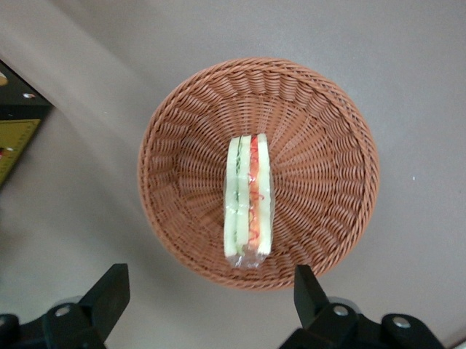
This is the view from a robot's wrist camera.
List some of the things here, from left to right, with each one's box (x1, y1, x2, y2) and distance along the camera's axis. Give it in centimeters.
black and yellow box: [0, 61, 52, 186]; 35.8 cm
brown wicker basket: [138, 57, 379, 290]; 36.6 cm
wrapped sandwich: [224, 134, 274, 268]; 31.0 cm

